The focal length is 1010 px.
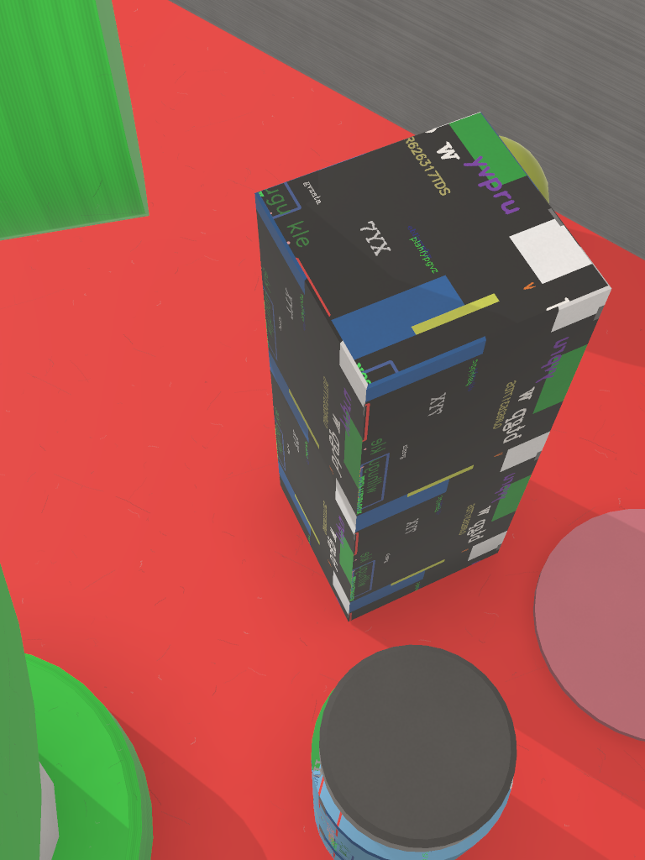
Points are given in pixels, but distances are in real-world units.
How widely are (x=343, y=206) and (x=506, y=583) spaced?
0.22 m

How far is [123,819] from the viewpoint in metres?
0.36

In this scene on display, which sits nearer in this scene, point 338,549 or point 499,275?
point 499,275

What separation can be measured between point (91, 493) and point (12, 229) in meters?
0.28

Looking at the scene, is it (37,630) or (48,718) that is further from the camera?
(37,630)

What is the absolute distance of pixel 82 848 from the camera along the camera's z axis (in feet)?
1.17

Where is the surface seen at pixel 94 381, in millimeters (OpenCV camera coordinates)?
(-110, -23, 486)

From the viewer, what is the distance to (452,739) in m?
0.28

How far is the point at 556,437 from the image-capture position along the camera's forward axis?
473 mm

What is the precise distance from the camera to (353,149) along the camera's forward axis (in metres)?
0.56

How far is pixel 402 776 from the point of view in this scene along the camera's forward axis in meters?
0.28

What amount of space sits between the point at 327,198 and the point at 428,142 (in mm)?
36

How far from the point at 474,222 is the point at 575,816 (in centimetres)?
24.5

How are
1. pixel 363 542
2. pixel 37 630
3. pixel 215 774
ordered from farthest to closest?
1. pixel 37 630
2. pixel 215 774
3. pixel 363 542

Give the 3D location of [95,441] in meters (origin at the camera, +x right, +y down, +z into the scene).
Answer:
(-0.106, 0.005, 0.471)

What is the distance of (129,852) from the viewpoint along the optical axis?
357 mm

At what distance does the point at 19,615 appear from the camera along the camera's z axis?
0.43 meters
